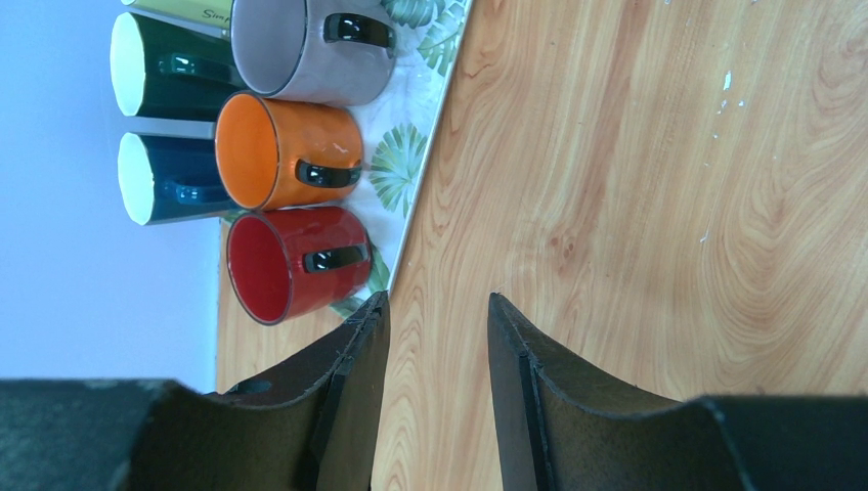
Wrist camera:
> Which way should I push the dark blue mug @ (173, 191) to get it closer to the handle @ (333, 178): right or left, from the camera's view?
Right.
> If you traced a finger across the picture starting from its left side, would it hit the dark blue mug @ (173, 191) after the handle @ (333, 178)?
No.
